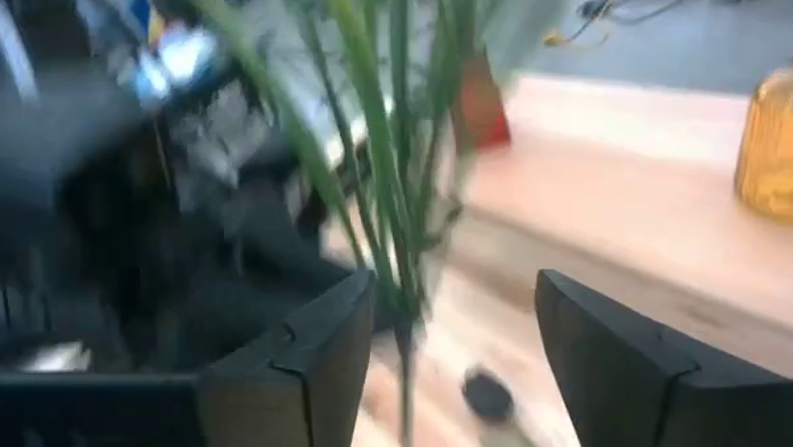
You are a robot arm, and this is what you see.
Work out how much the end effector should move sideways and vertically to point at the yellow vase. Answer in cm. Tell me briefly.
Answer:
Go 19.5 centimetres to the right and 0.2 centimetres up.
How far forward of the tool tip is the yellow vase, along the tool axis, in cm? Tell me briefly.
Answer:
About 13.4 centimetres, forward only.
